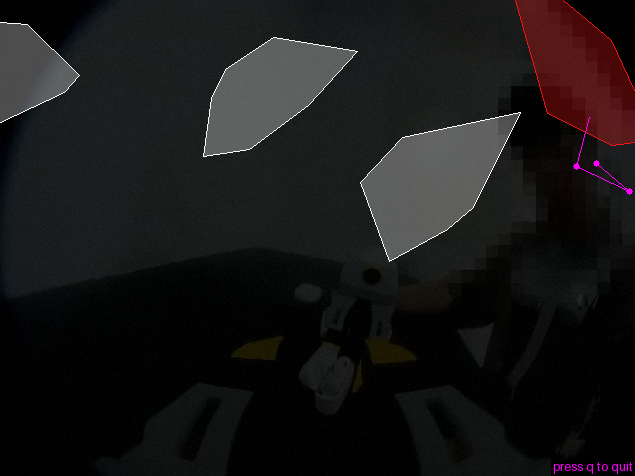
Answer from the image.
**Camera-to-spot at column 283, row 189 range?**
Close to 87.6 centimetres.

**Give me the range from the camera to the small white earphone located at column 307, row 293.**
It's about 38.9 centimetres away.

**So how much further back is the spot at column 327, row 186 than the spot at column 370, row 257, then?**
Roughly 58.0 centimetres farther from the camera.

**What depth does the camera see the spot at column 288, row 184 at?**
The depth is 86.9 centimetres.

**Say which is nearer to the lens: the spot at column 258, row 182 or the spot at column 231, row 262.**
The spot at column 231, row 262 is in front.

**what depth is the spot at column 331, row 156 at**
It's 81.6 centimetres away.

